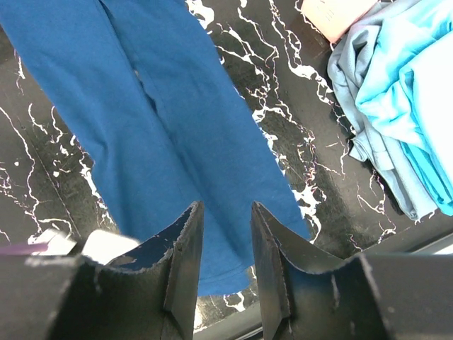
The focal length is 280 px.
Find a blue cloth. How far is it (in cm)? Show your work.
Position in the image: (173, 139)
Endpoints: (94, 160), (230, 81)
Size in pixels = √((230 - 94)² + (160 - 81)²) = 157 px
Physical size ≈ 18.3 cm
Distance from the camera = focal length × physical size / size in pixels = 280 × 18.3 / 157 = 32.6 cm
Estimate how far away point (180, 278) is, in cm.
8.2
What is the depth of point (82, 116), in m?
0.317
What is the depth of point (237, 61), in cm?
32.9
